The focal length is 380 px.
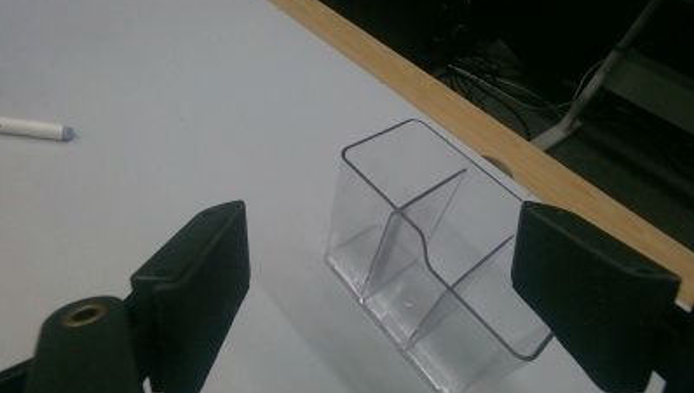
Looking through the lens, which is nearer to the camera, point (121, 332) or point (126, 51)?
point (121, 332)

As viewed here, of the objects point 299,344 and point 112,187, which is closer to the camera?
point 299,344

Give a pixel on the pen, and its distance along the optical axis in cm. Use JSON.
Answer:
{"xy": [18, 124], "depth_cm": 29.1}

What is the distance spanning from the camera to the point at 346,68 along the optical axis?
44.0 cm

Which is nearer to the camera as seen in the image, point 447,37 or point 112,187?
point 112,187

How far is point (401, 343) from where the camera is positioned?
0.234 meters

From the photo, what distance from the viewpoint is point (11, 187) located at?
26.5 centimetres

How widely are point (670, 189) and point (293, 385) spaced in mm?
1881

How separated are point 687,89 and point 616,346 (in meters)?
1.714

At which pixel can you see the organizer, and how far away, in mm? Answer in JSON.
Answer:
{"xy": [424, 250], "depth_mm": 173}

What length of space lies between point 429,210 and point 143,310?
0.572 ft

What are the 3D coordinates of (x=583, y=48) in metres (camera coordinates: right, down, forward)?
(0.970, -0.609, 1.568)

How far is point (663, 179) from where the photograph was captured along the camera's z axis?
5.163ft

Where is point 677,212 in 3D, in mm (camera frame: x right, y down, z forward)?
(1242, 59, 1440)

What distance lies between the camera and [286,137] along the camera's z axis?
350mm

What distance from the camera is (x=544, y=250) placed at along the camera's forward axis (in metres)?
0.085

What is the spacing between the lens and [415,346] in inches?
8.73

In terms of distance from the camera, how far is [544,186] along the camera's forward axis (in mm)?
384

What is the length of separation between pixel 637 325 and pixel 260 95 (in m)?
0.370
